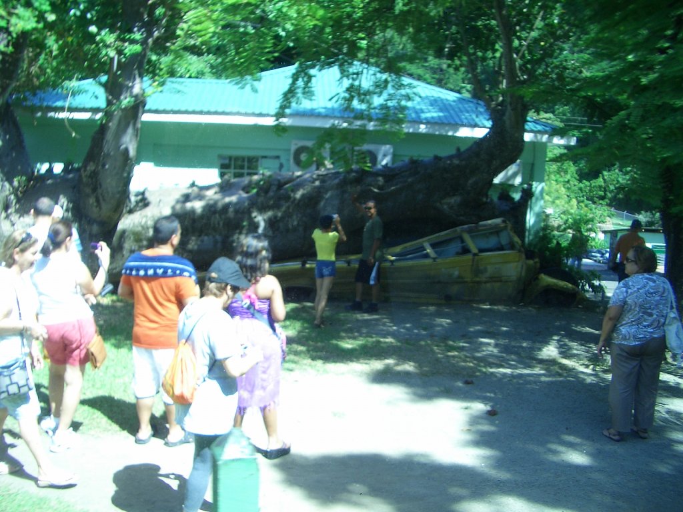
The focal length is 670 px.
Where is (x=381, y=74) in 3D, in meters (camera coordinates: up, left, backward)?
(2.86, -0.64, -10.54)

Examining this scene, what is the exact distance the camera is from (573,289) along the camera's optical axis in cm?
1162

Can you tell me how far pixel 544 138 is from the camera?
50.3 ft

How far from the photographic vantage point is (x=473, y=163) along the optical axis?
38.3 ft

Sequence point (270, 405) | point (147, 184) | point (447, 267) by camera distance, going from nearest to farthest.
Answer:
point (270, 405), point (447, 267), point (147, 184)

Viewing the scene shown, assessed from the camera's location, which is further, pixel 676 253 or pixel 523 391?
pixel 676 253

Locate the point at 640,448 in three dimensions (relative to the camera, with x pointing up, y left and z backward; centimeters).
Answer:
(-159, -247, -554)

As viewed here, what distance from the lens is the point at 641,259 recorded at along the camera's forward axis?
18.6 feet

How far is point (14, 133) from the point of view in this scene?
386 inches

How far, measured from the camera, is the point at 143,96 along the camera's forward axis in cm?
885

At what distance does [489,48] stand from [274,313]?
973 cm

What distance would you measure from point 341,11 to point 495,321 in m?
5.09

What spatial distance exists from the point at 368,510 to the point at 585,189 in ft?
101

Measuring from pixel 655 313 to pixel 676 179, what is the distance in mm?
2097

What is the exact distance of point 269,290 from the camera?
15.6 ft

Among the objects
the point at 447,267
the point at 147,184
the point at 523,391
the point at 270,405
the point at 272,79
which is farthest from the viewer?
the point at 272,79

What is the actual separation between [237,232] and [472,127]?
21.3 feet

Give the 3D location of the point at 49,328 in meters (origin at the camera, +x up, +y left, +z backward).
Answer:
(-0.54, 2.19, -5.01)

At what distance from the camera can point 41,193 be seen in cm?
1004

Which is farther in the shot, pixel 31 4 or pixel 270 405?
pixel 31 4

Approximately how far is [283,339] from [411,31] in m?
6.93

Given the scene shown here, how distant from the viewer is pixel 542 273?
1236cm

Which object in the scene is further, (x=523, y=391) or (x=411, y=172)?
(x=411, y=172)
